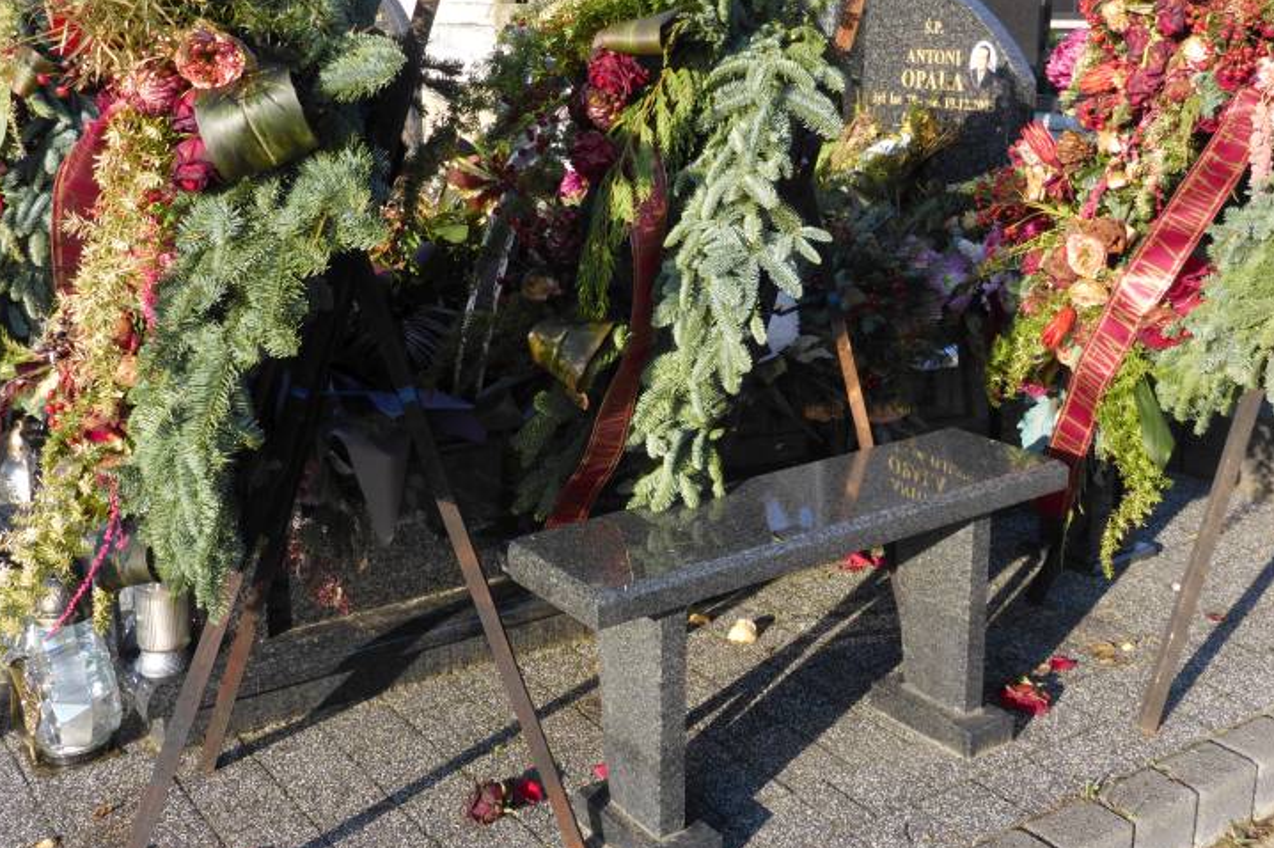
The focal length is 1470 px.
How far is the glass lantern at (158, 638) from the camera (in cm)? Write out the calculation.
Edge pixels: (160, 582), (160, 682)
True size ≈ 17.6 cm
Apparent size = 682 - 582 = 100 px
Depth = focal length * true size / apparent size = 1470 * 17.6 / 100 = 258.7 cm
